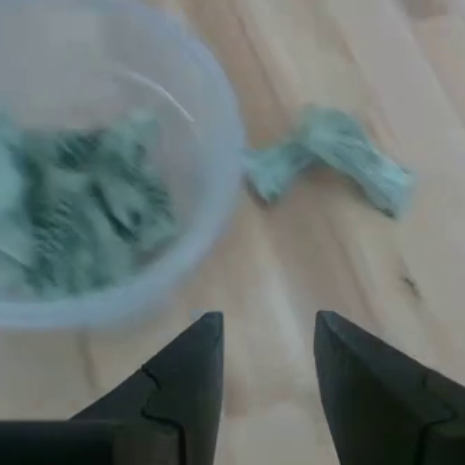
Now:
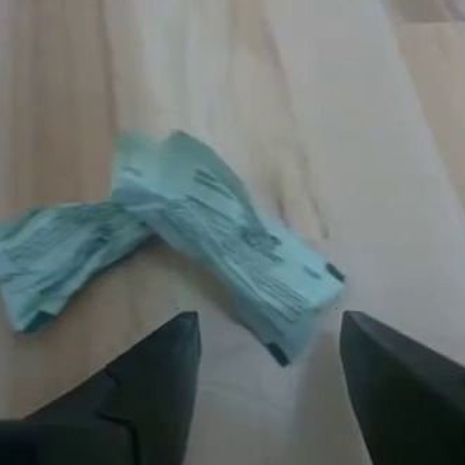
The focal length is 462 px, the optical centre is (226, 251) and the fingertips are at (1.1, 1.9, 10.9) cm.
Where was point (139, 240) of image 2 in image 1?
[310, 162]
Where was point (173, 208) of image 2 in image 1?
[335, 145]
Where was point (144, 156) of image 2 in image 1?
[312, 119]
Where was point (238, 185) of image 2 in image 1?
[360, 132]
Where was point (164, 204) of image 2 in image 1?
[329, 145]
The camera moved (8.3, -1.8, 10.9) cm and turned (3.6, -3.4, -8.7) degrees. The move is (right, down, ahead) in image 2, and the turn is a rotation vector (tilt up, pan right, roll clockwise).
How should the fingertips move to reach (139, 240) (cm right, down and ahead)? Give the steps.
In image 1: (310, 162)
Lens distortion: small
Corrected for the turn = (310, 162) rotated by (-3.6, 3.4, 8.7) degrees = (348, 207)
Shift in x = 348 - 139 = 209 px
Pixels from centre = 348 - 226 = 122 px
Depth = (focal length · move right - pixels from centre · move ahead) / shift = (462 · 8.3 - 122 · 10.9) / 209 = (3834.6 - 1329.8) / 209 = 2504.8 / 209 = 12.0 cm
Right of the camera = (x - centre x) · depth / focal length = (139 - 226) · 12.0 / 462 = -2.3 cm
Down from the camera = (y - centre y) · depth / focal length = (240 - 251) · 12.0 / 462 = -0.3 cm
From the fingertips = (right, down, depth) - fingertips = (-2.3, -0.3, 12.0) - (1.1, 1.9, 10.9) = (-3.4, -2.2, 1.1) cm
Would the fingertips close on that exact spot? no
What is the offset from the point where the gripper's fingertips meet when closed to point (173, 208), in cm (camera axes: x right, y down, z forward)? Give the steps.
In image 1: (335, 145)
Lens distortion: small
Corrected for the turn = (335, 145) rotated by (-3.6, 3.4, 8.7) degrees = (376, 193)
Shift in x = 376 - 173 = 203 px
Pixels from centre = 376 - 226 = 150 px
Depth = (focal length · move right - pixels from centre · move ahead) / shift = (462 · 8.3 - 150 · 10.9) / 203 = (3834.6 - 1635) / 203 = 2199.6 / 203 = 10.8 cm
Right of the camera = (x - centre x) · depth / focal length = (173 - 226) · 10.8 / 462 = -1.2 cm
Down from the camera = (y - centre y) · depth / focal length = (208 - 251) · 10.8 / 462 = -1.0 cm
From the fingertips = (right, down, depth) - fingertips = (-1.2, -1.0, 10.8) - (1.1, 1.9, 10.9) = (-2.3, -2.9, -0.1) cm
Would the fingertips close on that exact spot? no
